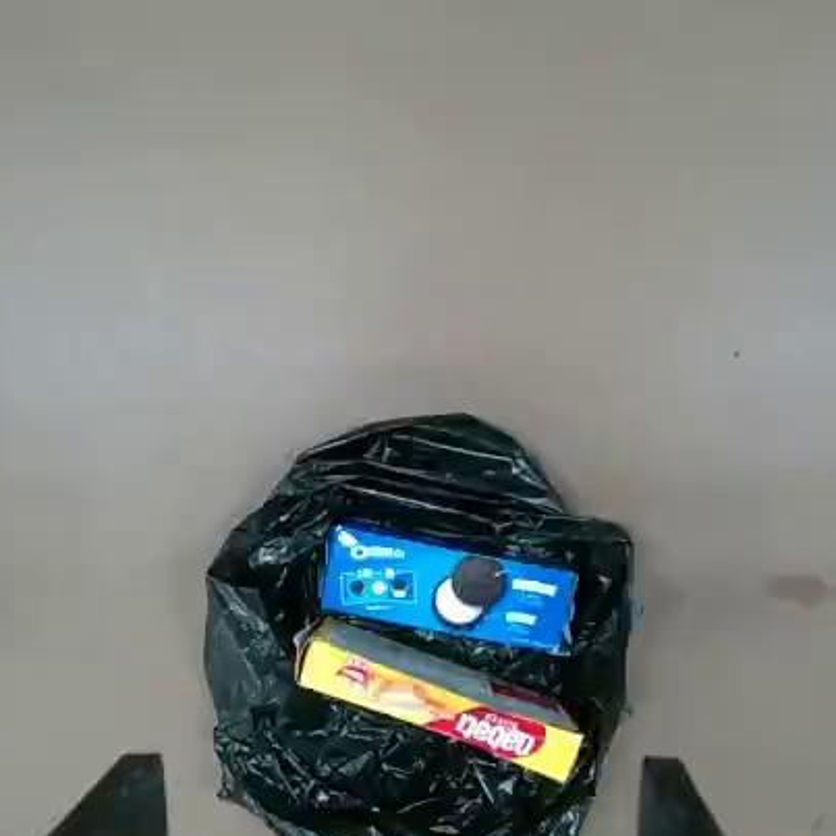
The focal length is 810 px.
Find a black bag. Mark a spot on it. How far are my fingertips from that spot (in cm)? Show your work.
Where the fingertips would meet: at (406, 770), depth ≈ 15.6 cm
Black bag: at (415, 824), depth ≈ 63.6 cm
Ahead = object depth - fingertip depth = 63.6 - 15.6 = 48.0 cm
Right of the fingertips ≈ -1.8 cm
Down from the fingertips ≈ 19.9 cm
Distance = √(ahead² + right² + down²) = √(48.0² + (-1.8)² + 19.9²) = 52.0 cm
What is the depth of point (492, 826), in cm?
62.8
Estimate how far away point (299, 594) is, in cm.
60.1
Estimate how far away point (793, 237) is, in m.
0.609
